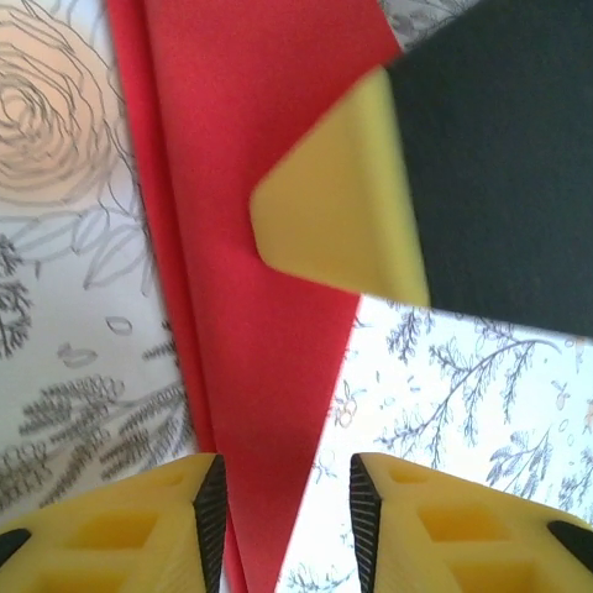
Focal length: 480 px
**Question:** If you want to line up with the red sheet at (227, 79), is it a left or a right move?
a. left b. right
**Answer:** a.

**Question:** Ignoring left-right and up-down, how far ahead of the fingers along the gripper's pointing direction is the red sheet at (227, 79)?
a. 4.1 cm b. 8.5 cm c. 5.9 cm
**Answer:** a.

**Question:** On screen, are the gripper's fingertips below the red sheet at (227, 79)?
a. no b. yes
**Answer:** b.

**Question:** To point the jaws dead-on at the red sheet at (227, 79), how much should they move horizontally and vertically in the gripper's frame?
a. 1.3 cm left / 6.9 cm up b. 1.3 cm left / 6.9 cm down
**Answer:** a.

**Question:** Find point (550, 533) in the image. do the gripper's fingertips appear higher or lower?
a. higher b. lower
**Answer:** a.

